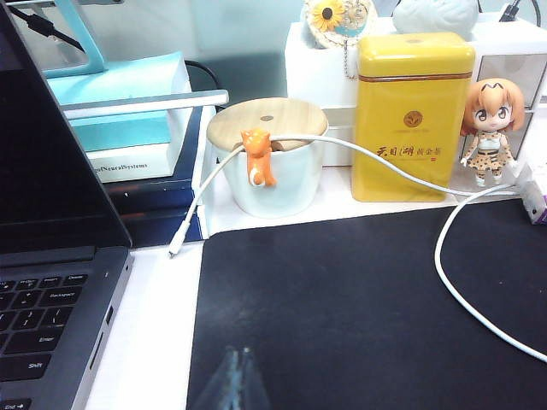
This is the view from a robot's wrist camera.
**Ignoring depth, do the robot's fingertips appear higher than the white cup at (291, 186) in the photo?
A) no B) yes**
A

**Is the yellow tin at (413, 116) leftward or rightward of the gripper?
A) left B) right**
B

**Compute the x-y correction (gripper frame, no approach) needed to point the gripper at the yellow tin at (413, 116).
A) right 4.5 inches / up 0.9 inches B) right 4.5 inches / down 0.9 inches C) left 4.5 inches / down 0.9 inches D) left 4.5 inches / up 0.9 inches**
B

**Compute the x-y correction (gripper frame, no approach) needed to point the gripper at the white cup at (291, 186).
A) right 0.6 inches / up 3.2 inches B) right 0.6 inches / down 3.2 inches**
B

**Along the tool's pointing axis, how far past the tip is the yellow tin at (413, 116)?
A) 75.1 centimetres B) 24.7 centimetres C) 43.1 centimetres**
B

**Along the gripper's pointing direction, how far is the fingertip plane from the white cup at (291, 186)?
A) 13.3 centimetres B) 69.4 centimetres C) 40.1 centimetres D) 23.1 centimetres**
D

